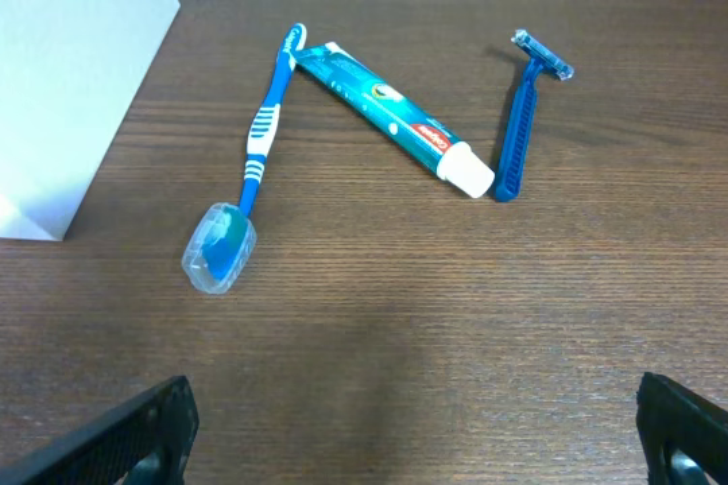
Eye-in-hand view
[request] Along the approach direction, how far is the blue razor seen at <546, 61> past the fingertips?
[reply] The gripper's remaining advance to be level with the blue razor seen at <546, 61> is 21.7 centimetres.
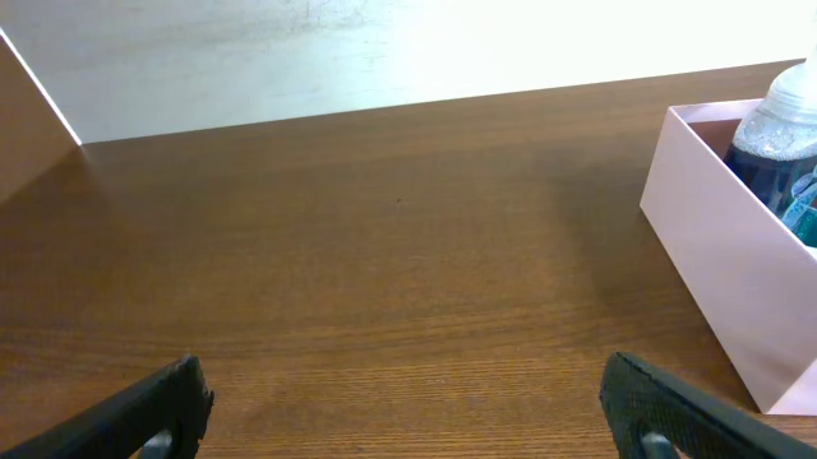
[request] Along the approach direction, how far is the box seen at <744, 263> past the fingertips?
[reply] The gripper's remaining advance to be level with the box seen at <744, 263> is 12.6 centimetres.
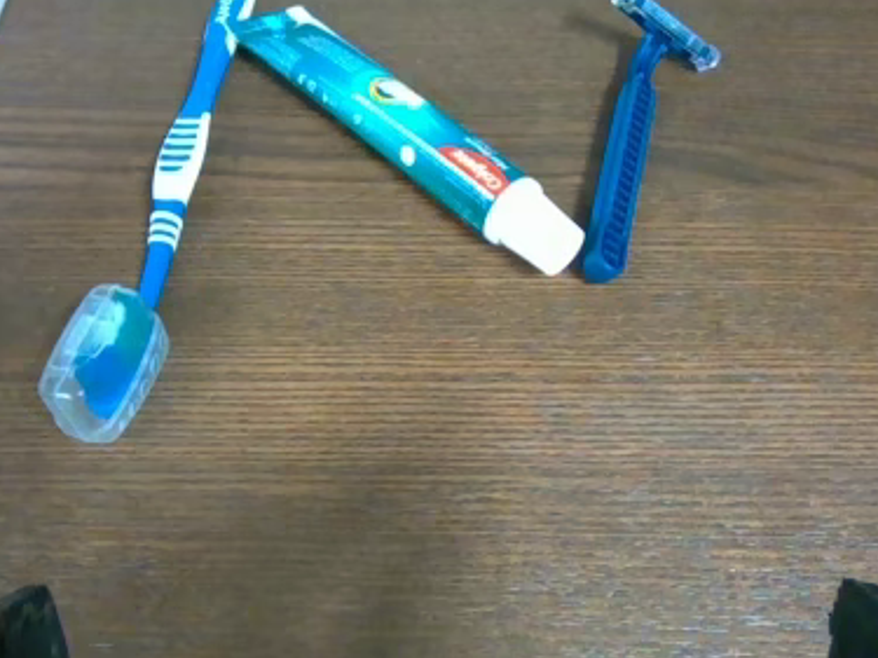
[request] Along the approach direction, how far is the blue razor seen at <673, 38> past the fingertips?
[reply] The gripper's remaining advance to be level with the blue razor seen at <673, 38> is 21.7 centimetres.
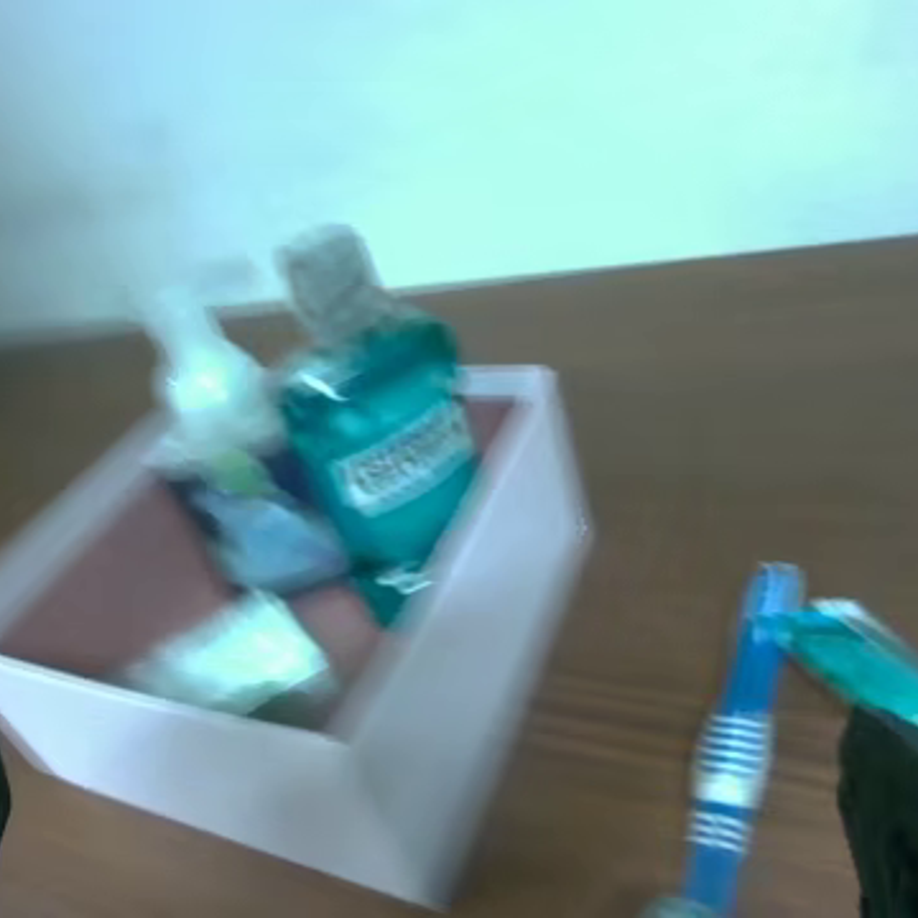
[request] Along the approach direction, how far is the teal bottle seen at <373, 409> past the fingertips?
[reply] The gripper's remaining advance to be level with the teal bottle seen at <373, 409> is 22.3 centimetres.
